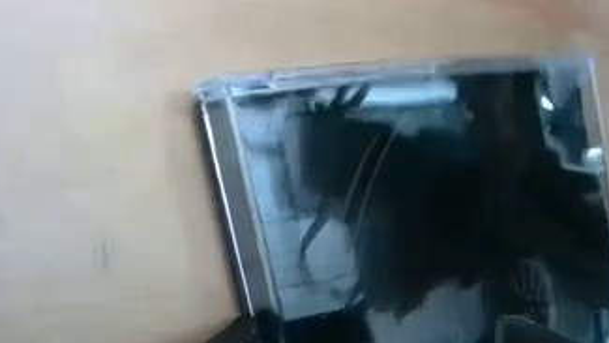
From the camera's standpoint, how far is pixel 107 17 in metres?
0.107

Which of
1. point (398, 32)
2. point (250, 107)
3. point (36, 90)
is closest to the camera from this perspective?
point (36, 90)

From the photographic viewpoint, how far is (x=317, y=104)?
0.126m

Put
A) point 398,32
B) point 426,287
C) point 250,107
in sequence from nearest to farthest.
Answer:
point 250,107 → point 426,287 → point 398,32

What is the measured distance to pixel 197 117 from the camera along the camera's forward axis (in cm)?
11.6

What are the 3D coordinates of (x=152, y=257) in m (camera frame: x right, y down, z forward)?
(-0.026, 0.015, 0.105)

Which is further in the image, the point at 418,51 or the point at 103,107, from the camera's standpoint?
the point at 418,51

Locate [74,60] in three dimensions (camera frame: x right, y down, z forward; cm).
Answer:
(-3.8, -1.8, 10.1)

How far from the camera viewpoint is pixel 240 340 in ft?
0.295

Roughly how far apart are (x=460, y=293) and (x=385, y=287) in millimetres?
25

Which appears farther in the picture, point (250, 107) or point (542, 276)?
point (542, 276)

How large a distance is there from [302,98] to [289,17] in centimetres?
2.3

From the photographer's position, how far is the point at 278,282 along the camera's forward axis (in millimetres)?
114

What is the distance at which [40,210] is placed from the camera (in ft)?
0.306

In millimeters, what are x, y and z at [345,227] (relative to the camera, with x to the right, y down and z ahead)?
(9, 12, 126)

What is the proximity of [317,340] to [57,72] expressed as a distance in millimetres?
67

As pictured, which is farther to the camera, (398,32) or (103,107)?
(398,32)

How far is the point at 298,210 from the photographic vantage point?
12.0 cm

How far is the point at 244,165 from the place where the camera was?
0.374 feet

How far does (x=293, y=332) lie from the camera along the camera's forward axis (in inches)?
4.50

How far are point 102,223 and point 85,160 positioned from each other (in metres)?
0.011

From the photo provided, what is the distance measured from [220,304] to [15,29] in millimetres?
58
